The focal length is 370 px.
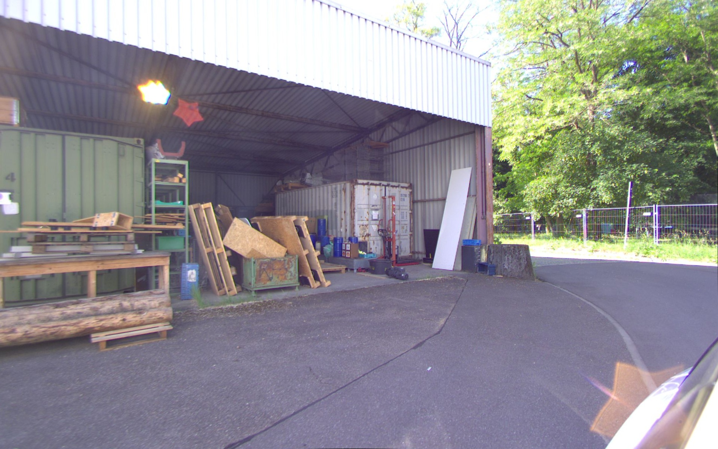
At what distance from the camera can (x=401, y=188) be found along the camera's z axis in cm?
1228

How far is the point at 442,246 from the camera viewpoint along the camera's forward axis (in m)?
10.9

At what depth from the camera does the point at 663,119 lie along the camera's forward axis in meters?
28.1

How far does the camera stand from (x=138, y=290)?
6.79 metres

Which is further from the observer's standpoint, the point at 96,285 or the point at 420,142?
the point at 420,142

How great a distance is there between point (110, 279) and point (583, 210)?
71.9ft

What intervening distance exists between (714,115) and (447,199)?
81.9ft

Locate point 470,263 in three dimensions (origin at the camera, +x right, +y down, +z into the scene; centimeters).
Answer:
(309, 111, 986)

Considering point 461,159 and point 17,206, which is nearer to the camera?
point 17,206

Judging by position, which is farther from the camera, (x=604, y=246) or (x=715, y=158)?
(x=715, y=158)

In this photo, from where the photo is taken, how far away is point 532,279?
361 inches

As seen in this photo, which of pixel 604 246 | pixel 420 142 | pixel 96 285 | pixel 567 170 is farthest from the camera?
pixel 567 170

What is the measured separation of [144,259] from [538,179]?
68.2ft

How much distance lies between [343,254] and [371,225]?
161 centimetres

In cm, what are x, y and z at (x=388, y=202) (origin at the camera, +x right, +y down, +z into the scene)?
(109, -52, 1173)

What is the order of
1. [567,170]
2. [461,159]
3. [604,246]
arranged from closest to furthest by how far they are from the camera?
[461,159]
[604,246]
[567,170]

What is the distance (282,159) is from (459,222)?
10611 mm

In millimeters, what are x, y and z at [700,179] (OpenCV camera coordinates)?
(24492, -2787, 26235)

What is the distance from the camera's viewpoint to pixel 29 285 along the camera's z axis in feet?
20.4

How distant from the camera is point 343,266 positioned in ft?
31.9

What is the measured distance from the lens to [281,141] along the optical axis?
16.0m

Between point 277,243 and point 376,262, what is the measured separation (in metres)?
2.82

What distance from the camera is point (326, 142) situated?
16.8 meters
